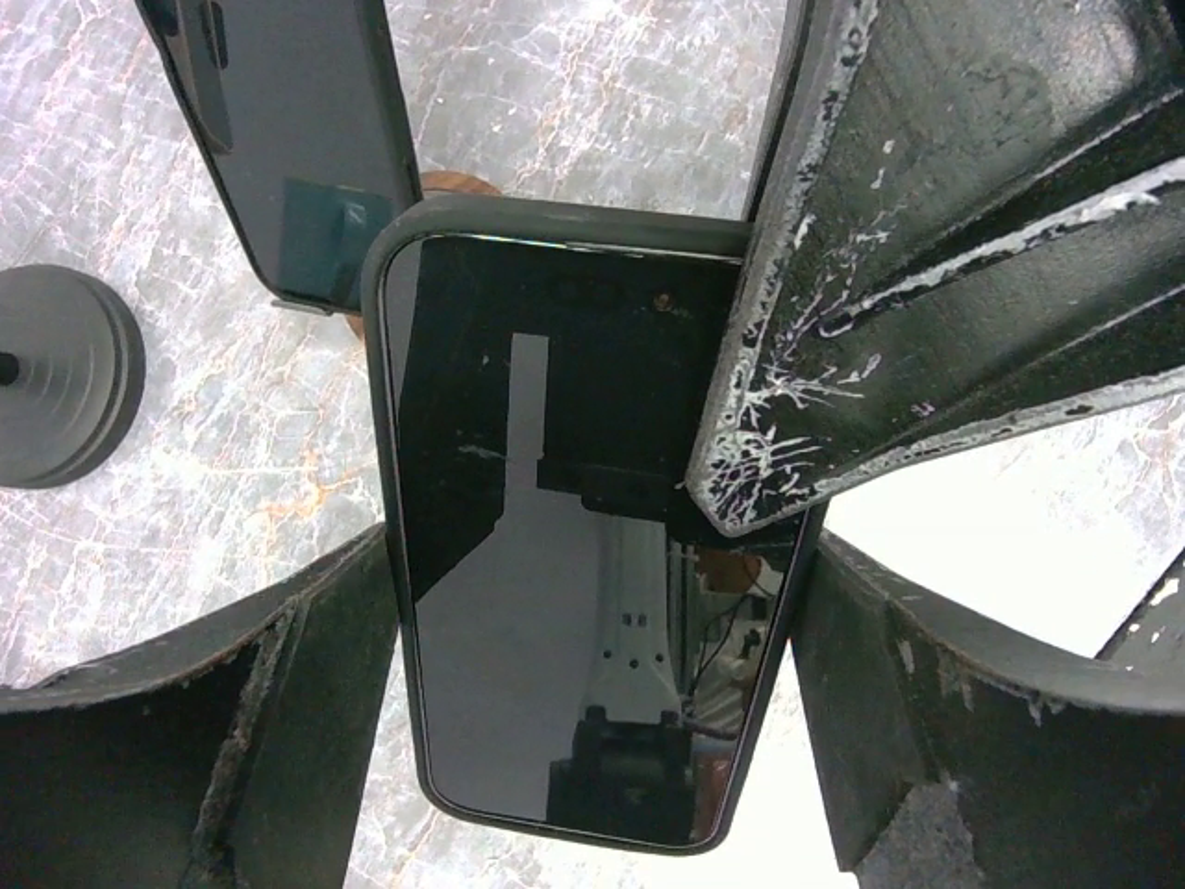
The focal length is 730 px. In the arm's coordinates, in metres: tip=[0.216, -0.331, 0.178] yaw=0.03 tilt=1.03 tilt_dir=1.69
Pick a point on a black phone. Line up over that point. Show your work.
Black phone: pixel (286, 84)
Spot straight below the gripper: (594, 538)
Offset right in the image ≈ -0.096 m
Offset up in the image ≈ 0.134 m
Image right, in the arm's axes = (cos(yaw), sin(yaw)) = (cos(0.03), sin(0.03)) = (1.000, 0.030)
Image up, in the arm's axes = (-sin(yaw), cos(yaw)) = (-0.030, 1.000)
Move = offset right × image right + offset up × image up = -0.096 × (1.000, 0.030) + 0.134 × (-0.030, 1.000) = (-0.100, 0.131) m
Goal = tip + move = (0.216, -0.331) + (-0.100, 0.131) = (0.116, -0.200) m
Length of the move = √((-0.100)² + 0.131²) = 0.165 m
Lined up to begin with (within 0.02 m)? 0.165 ≥ 0.02, so no
